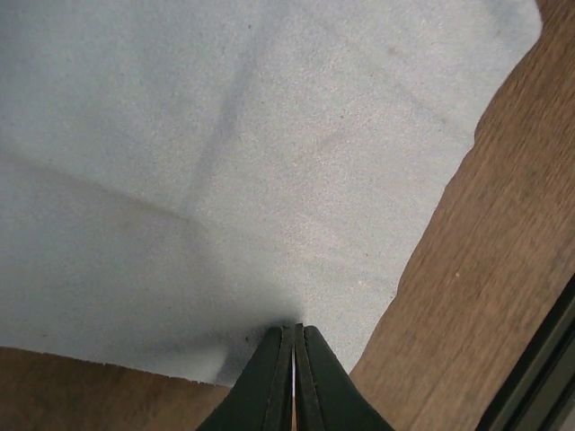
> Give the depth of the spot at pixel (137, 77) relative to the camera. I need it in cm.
6.6
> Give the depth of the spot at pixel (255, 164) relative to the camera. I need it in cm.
8.0
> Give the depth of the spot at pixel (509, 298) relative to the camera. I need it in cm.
13.5
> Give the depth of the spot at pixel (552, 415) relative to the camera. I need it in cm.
17.3
